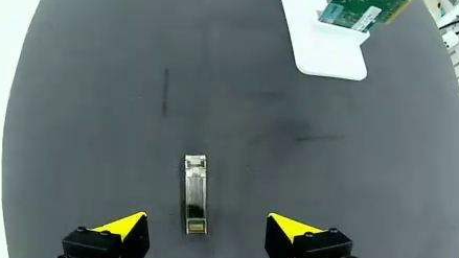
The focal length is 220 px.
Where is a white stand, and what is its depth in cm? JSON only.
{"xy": [321, 49], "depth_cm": 17.8}
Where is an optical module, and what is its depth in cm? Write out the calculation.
Pixel: (196, 195)
Edge pixels: (194, 154), (195, 233)
Span in pixels = √((195 - 194)² + (233 - 154)²) = 79 px
Real span ≈ 5.7 cm
Distance from the camera = focal length · real span / span in pixels = 220 · 5.7 / 79 = 15.9 cm
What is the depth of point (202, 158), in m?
0.154
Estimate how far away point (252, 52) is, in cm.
17.7
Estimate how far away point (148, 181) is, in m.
0.154
